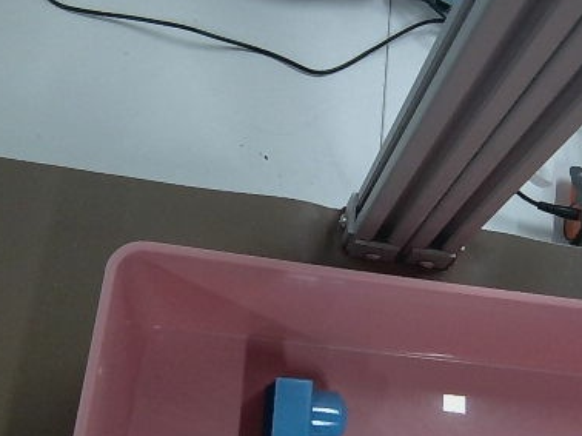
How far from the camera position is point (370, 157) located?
22.82 inches

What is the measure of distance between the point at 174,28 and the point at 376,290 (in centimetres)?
36.5

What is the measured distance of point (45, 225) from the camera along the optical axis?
0.409m

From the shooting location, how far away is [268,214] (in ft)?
1.393

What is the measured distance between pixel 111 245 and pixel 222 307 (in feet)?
0.285

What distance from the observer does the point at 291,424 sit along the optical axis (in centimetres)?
34.9

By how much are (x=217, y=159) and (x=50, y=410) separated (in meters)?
0.248

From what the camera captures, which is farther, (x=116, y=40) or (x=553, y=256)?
(x=116, y=40)

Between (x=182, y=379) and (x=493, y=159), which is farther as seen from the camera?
(x=182, y=379)

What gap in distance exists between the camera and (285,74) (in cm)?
60.1

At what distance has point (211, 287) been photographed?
0.335 metres

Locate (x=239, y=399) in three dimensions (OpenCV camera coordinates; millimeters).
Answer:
(-27, 97, 383)

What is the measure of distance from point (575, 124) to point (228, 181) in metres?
0.323

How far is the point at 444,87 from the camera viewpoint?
265 millimetres

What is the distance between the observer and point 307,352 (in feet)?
1.304

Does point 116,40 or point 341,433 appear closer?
point 341,433

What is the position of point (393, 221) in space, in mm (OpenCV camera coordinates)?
(55, 2, 378)

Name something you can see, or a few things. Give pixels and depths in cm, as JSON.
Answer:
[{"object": "aluminium post", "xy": [533, 77], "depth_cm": 25.5}]
